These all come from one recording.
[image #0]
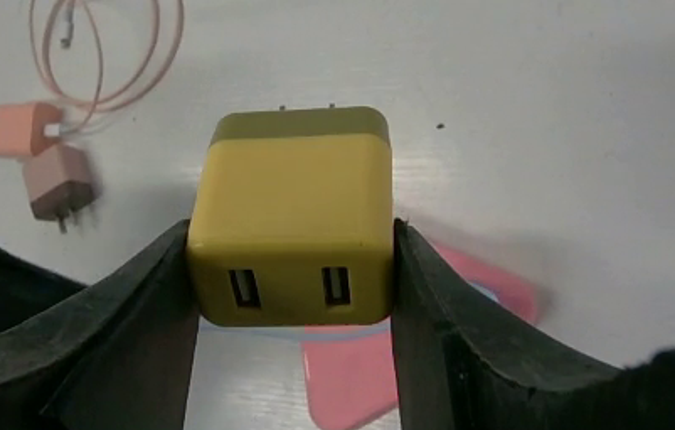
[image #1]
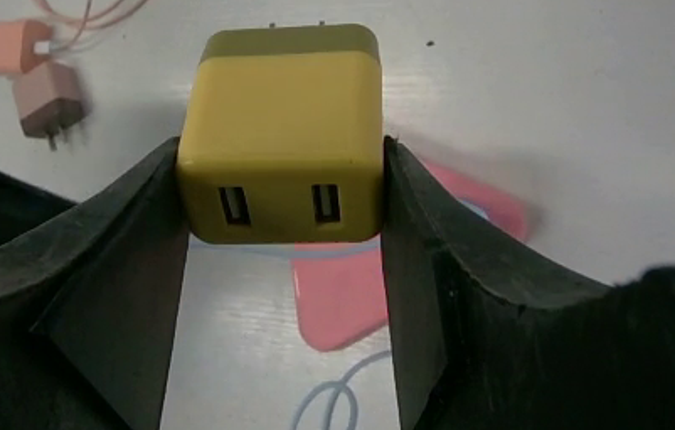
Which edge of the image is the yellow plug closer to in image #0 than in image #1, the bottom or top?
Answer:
Bottom
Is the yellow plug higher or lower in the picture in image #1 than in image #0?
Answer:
Higher
